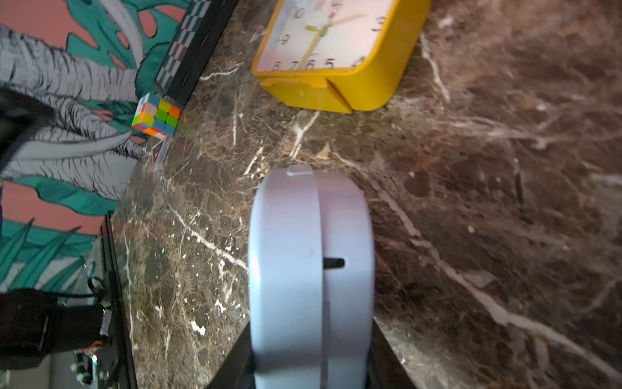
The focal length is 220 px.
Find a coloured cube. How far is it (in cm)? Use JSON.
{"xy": [156, 115], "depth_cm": 40.9}
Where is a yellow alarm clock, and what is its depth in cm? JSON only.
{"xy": [335, 49], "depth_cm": 18.1}
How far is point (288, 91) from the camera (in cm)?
20.4
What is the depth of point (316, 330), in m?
0.07
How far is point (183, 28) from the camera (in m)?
0.44
